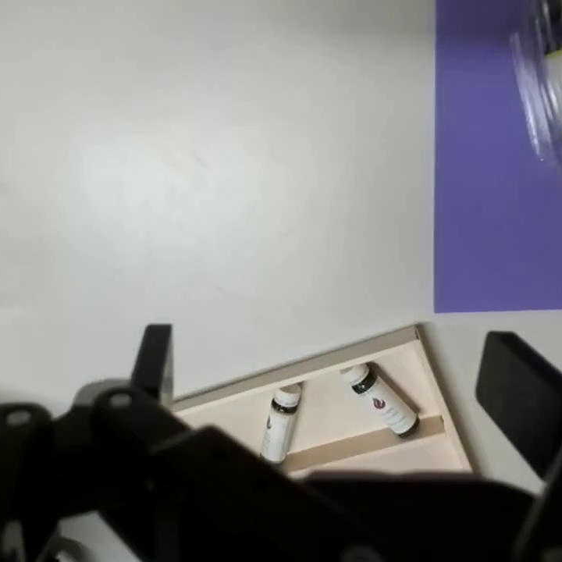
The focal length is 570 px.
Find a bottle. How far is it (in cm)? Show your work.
Location: (370, 387)
Edge pixels: (350, 367), (413, 431)
Span in pixels = sqrt((413 - 350)**2 + (431 - 367)**2) = 90 px
Actual span ~ 7.7 cm
Depth = focal length * actual span / span in pixels = 570 * 7.7 / 90 = 48.8 cm
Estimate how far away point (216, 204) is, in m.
0.466
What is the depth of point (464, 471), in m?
0.510
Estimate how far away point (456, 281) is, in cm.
45.4
